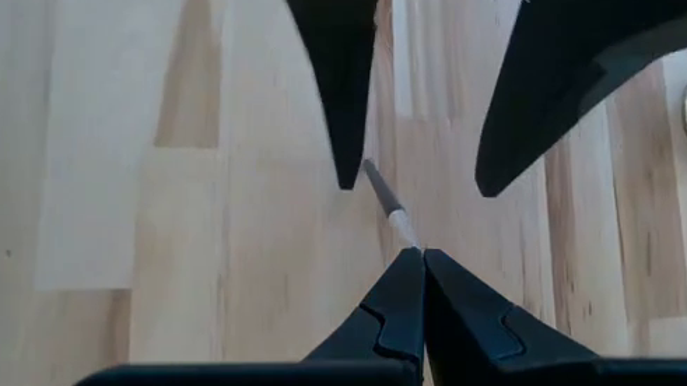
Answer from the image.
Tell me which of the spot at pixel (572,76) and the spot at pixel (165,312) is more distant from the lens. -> spot at pixel (165,312)
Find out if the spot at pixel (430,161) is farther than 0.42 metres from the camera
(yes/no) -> No
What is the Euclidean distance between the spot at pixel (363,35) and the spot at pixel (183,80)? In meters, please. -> 0.172
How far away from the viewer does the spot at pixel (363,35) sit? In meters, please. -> 0.091
